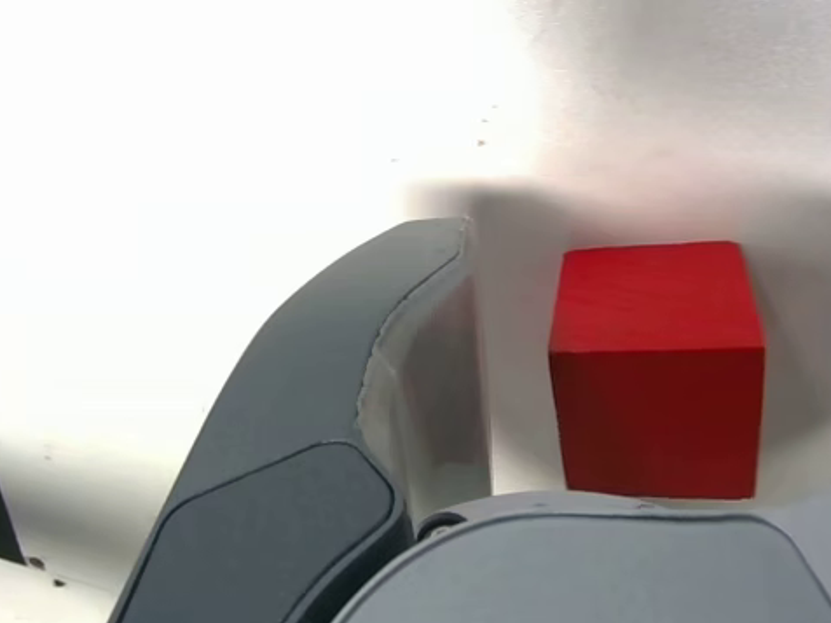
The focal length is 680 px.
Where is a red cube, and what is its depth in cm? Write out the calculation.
Pixel: (657, 337)
Endpoints: (550, 370), (763, 370)
Apparent span = 763 - 550 = 213 px
True span: about 3.9 cm
Depth = focal length * true span / apparent span = 680 * 3.9 / 213 = 12.5 cm
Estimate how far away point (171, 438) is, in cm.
23.1
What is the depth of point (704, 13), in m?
0.131
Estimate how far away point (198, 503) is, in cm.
7.1
